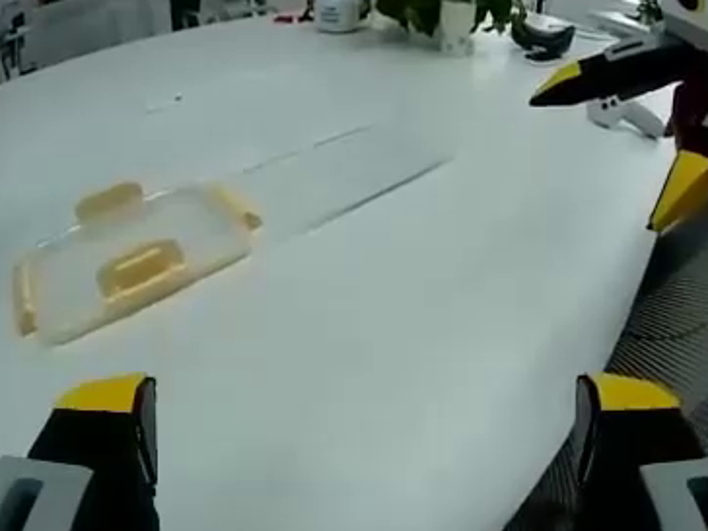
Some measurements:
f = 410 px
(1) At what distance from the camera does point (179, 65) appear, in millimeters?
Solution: About 671 millimeters.
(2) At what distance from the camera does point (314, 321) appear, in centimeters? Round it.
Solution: About 25 centimeters.
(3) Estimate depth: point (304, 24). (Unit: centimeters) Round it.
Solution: About 96 centimeters.
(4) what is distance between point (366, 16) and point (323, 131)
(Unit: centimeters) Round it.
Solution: About 70 centimeters.
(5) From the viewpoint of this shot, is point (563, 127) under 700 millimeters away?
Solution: Yes.
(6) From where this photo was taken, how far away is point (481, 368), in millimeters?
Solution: About 224 millimeters.
